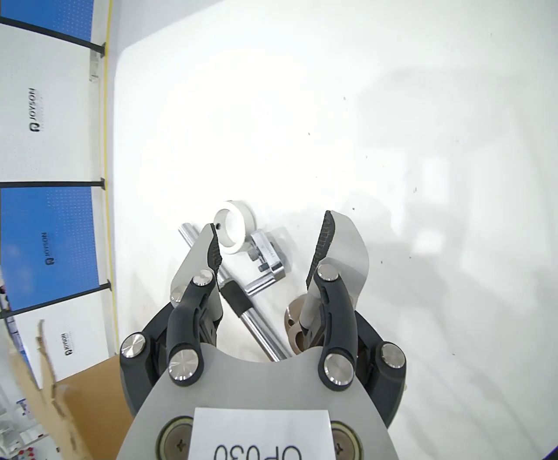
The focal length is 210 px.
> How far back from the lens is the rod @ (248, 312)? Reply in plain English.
I'd estimate 19.4cm.
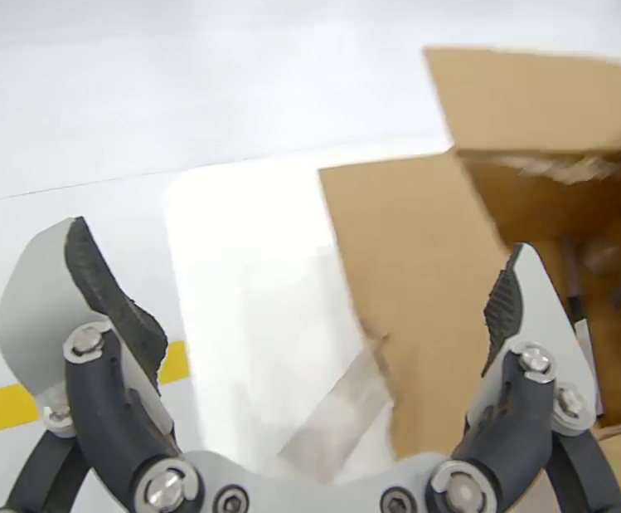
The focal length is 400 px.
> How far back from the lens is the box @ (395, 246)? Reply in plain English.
I'd estimate 28.1cm.
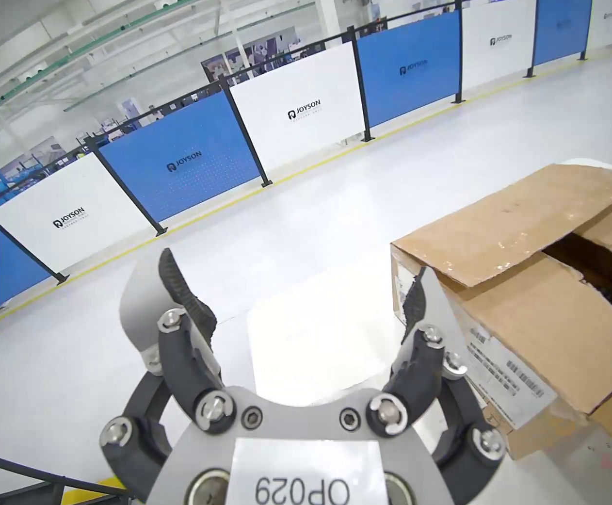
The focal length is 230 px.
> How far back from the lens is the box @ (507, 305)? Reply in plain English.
I'd estimate 21.8cm.
